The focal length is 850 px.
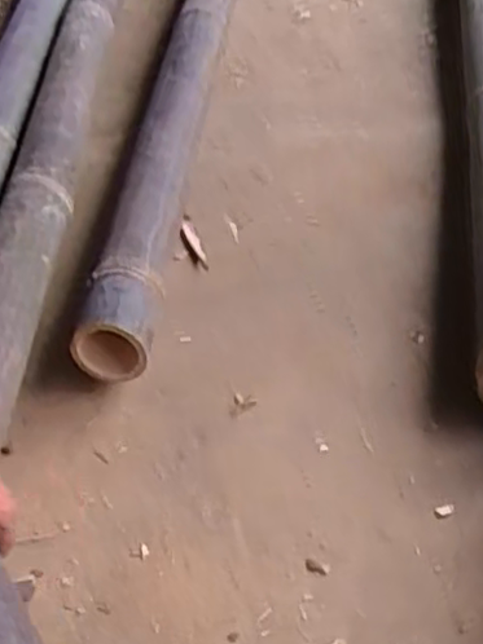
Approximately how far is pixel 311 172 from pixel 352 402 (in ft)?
1.07

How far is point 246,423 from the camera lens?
71.4cm

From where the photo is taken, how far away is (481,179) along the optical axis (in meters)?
0.81

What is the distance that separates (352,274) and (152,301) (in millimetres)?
214

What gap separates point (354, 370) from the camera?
0.75m

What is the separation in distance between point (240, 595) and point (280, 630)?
0.132ft

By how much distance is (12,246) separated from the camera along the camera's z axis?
79.1 cm

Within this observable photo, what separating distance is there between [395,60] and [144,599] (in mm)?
785

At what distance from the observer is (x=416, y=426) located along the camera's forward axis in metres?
0.69

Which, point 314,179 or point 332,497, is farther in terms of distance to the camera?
point 314,179

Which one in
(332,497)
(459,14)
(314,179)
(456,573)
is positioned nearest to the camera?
(456,573)

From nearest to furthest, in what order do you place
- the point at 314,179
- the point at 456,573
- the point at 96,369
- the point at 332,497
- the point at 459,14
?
the point at 456,573, the point at 332,497, the point at 96,369, the point at 314,179, the point at 459,14

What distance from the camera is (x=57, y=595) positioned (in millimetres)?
607

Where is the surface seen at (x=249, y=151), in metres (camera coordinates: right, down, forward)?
(0.009, -0.183, 0.984)

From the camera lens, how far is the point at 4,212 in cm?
83.5

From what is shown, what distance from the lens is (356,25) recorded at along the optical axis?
3.897ft

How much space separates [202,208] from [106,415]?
0.926 ft

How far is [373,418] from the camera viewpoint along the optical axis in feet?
2.31

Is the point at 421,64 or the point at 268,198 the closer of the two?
the point at 268,198

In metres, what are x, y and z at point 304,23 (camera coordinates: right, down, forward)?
(0.085, -0.386, 1.198)

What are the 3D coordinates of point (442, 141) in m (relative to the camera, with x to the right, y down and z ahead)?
(0.210, -0.184, 0.921)

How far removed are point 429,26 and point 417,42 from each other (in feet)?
0.10
